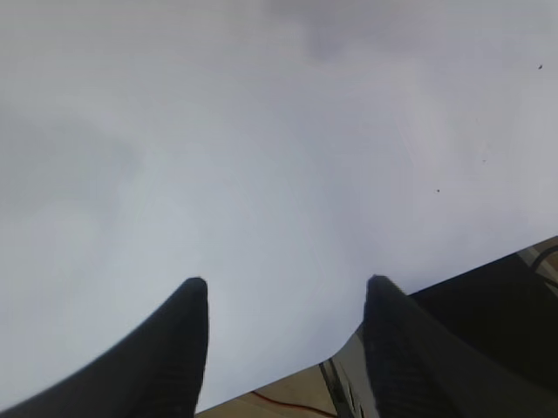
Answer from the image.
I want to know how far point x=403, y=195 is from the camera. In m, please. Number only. 0.327
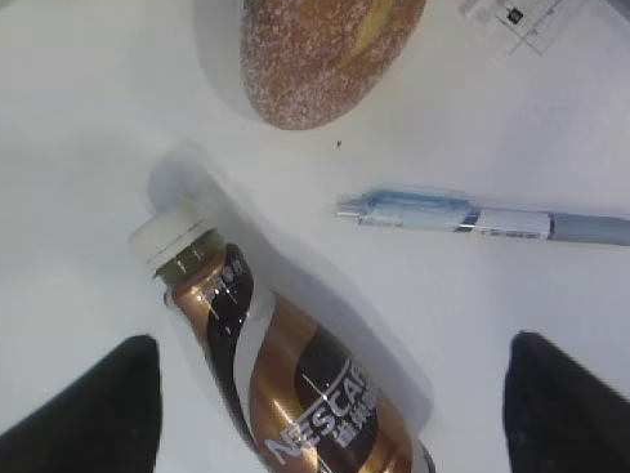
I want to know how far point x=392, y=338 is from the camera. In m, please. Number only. 0.302
